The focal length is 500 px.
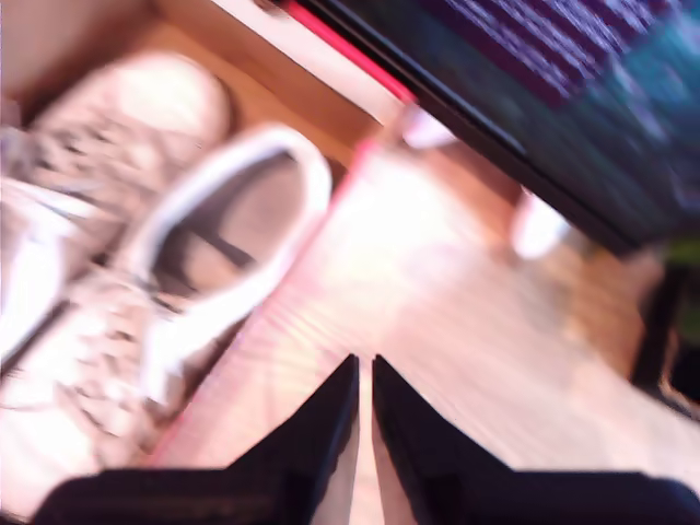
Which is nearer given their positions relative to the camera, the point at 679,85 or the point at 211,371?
the point at 679,85

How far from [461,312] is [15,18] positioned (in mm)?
355

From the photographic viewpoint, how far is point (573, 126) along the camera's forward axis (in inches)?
9.90

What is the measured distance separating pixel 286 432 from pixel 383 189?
1.077ft

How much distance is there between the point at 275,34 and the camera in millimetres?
297

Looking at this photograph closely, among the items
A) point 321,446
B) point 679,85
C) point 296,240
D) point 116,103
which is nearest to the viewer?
point 321,446

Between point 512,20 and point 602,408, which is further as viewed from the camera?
point 602,408

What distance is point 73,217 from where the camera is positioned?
34.2 cm

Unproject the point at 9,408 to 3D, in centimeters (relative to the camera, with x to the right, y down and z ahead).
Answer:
(-21.4, 9.0, 30.7)

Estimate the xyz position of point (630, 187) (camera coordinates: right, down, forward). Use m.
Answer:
(0.145, -0.040, 0.265)

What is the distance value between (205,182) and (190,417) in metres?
0.167

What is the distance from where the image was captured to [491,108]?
26.8 centimetres

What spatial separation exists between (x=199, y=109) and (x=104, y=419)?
0.735 feet

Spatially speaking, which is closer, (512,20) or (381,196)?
(512,20)

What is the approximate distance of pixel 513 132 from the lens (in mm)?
274

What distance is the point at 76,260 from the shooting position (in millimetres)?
338

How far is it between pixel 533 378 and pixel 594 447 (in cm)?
7.3

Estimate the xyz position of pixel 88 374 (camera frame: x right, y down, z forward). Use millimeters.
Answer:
(-171, 71, 318)

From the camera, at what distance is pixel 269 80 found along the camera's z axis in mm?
376

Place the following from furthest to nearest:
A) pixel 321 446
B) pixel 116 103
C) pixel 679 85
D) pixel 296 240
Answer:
pixel 116 103 > pixel 296 240 > pixel 679 85 > pixel 321 446

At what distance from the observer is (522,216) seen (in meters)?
0.394

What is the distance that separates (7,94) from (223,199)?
5.93 inches

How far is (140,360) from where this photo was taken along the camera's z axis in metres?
0.322
